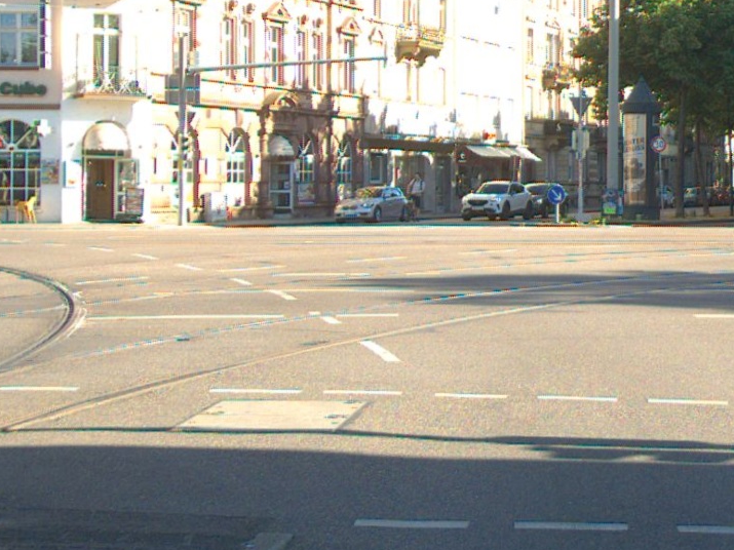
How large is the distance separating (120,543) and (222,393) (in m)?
4.15

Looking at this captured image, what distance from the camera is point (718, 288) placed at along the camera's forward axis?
19.8 meters

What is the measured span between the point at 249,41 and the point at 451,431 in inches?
2346

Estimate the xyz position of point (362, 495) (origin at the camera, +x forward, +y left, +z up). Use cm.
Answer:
(777, 1, -96)

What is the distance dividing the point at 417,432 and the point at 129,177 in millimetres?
52142

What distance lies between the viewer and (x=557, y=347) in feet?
44.7

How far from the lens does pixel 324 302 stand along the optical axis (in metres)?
18.3

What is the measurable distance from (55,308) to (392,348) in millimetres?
5553

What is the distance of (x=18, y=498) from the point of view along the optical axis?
765 cm

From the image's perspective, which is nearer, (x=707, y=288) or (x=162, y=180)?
(x=707, y=288)

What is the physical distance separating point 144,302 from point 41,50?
1662 inches

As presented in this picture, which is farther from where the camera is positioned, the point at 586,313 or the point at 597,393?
the point at 586,313

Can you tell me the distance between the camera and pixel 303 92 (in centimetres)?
7190

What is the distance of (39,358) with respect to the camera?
1319 cm

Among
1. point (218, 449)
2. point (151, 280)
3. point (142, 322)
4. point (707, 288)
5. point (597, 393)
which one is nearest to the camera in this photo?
point (218, 449)

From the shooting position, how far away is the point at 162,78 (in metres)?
61.3

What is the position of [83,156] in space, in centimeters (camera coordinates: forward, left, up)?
(5951, 967, 395)

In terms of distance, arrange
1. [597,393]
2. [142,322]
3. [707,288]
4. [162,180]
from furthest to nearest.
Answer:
[162,180] → [707,288] → [142,322] → [597,393]

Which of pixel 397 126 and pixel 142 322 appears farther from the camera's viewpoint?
pixel 397 126

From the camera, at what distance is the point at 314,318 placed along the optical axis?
1634 cm

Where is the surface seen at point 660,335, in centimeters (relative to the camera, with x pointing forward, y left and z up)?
(1476, -262, -52)

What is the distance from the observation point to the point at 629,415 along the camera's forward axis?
10.0 m

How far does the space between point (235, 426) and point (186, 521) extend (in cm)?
247
